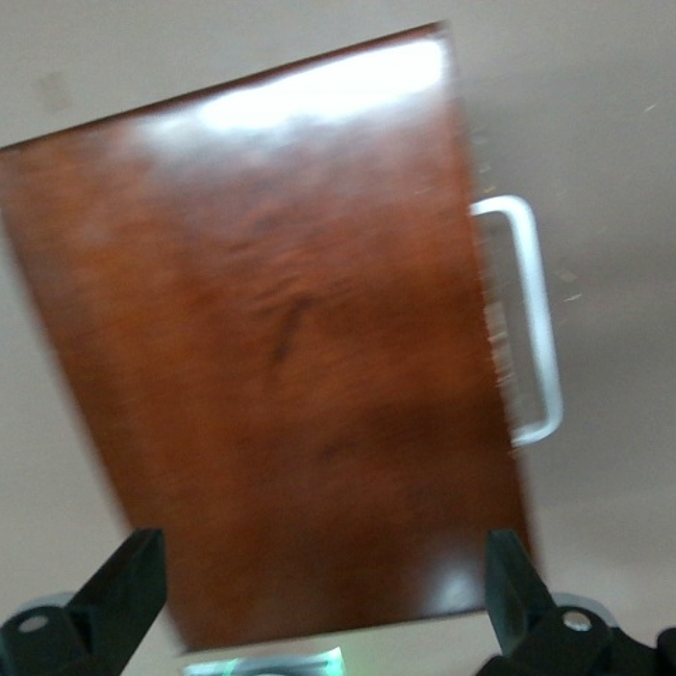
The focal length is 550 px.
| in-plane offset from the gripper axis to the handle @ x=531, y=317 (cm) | right 16.8; up 5.7 |
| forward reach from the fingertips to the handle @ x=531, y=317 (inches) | 13.5 |
